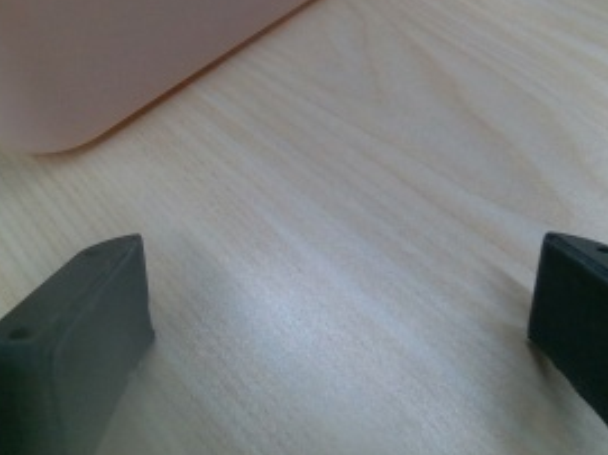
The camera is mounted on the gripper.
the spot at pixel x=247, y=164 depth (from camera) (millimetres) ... 124
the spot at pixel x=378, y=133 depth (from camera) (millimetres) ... 129
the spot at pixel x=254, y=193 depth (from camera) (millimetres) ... 120
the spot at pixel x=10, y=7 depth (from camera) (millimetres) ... 88
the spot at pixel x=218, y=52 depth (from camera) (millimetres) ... 136
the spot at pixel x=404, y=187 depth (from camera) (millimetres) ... 121
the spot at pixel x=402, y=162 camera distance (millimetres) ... 125
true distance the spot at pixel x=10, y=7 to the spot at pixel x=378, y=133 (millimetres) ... 86
